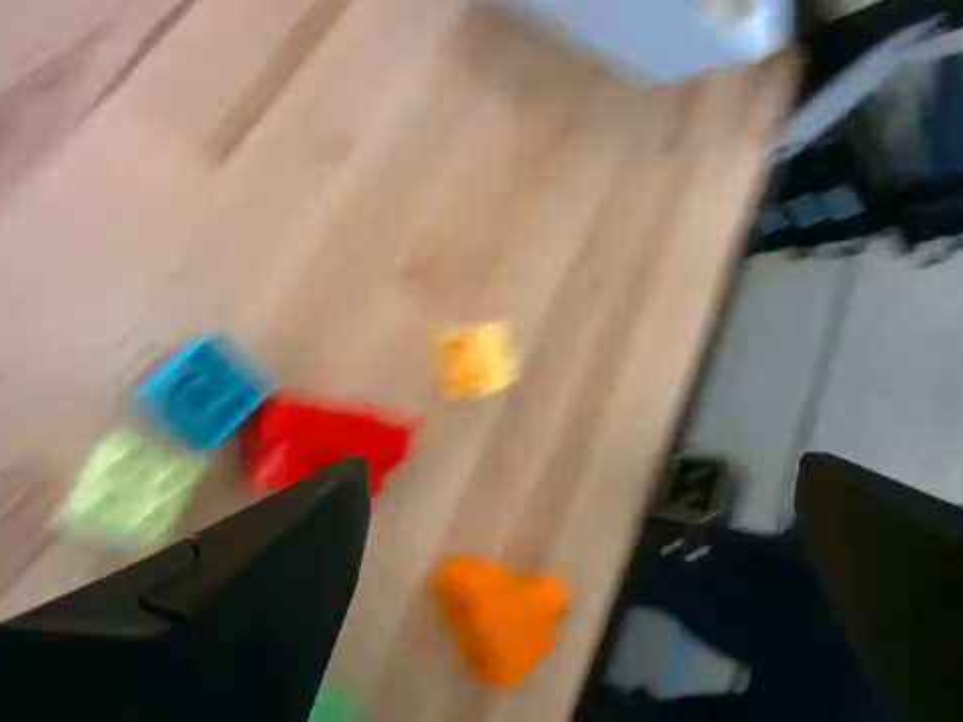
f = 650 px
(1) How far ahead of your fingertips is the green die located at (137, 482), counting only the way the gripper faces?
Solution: 0.099 meters forward.
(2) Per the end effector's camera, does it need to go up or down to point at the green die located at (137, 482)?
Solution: Should be down.
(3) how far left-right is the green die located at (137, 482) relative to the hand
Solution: Looks like 0.146 meters to the left.
